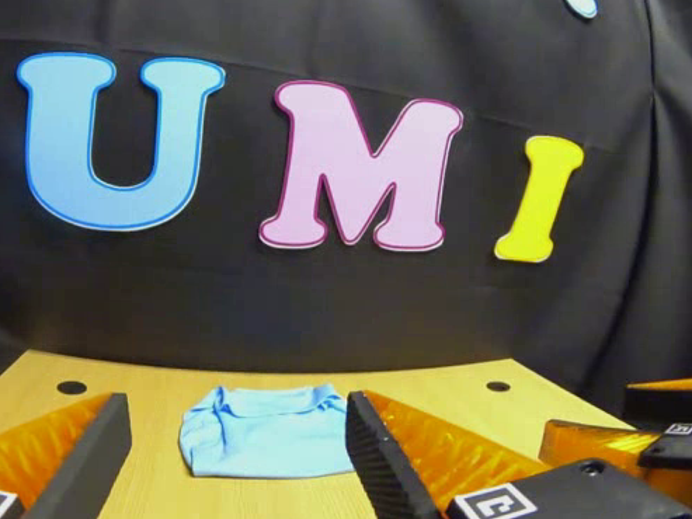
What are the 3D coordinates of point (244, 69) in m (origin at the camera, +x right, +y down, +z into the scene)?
(-0.156, -0.354, 0.661)

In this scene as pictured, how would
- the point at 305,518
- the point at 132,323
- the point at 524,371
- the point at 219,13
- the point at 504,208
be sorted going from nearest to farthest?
1. the point at 305,518
2. the point at 219,13
3. the point at 132,323
4. the point at 504,208
5. the point at 524,371

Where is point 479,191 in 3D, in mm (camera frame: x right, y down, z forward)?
(273, -145, 871)

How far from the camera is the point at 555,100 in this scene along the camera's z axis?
0.860m

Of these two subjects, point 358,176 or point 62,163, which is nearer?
point 62,163

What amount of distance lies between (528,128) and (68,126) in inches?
34.80

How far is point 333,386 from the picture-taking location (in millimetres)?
925

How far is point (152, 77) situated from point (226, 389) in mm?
670

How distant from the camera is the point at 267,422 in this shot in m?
0.739

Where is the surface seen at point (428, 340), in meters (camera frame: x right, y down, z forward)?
(0.186, 0.201, 0.964)

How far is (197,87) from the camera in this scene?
639 mm

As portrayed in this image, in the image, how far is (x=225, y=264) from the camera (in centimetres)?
76.6

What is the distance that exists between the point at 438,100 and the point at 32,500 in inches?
33.42

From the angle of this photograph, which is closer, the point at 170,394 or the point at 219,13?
the point at 219,13

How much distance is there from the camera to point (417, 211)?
83.0cm

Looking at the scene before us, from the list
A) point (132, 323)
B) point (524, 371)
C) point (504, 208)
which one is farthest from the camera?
point (524, 371)

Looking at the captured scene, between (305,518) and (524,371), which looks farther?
(524,371)

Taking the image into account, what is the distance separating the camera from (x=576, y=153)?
92.0 centimetres

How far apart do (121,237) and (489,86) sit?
0.768 metres

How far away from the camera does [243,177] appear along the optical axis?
719mm

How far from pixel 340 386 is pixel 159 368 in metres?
0.382

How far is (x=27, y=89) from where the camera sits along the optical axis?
544mm

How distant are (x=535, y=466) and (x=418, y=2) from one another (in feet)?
2.836
